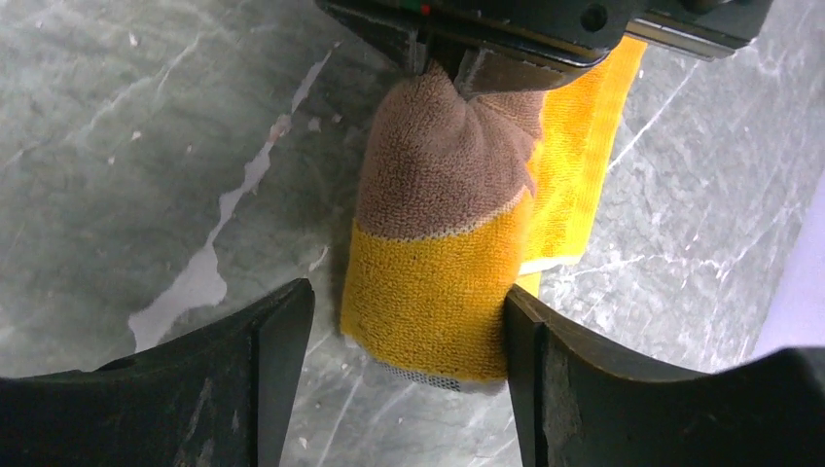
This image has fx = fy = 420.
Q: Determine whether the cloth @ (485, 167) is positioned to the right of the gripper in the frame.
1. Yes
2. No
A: 1. Yes
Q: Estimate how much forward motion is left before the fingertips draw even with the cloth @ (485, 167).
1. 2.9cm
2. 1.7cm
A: 2. 1.7cm
